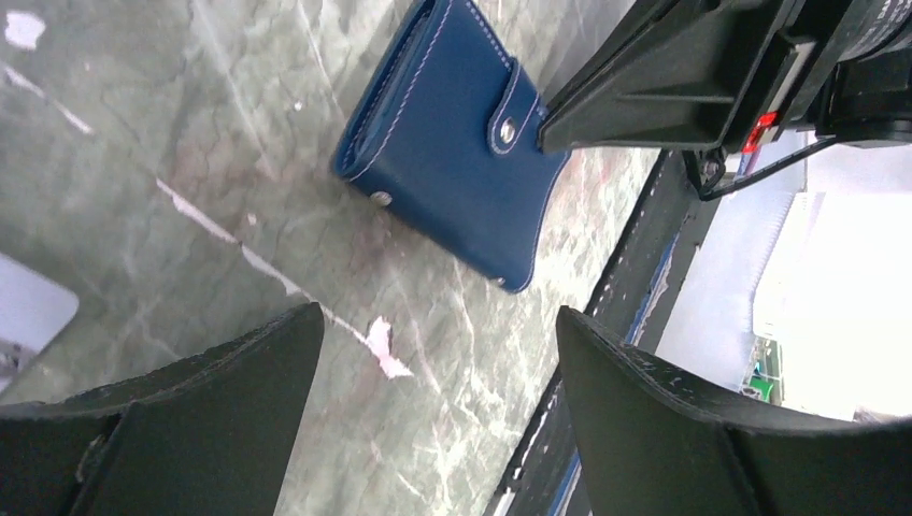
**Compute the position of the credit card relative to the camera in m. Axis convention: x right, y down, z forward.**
[-0.088, 0.010, 0.095]

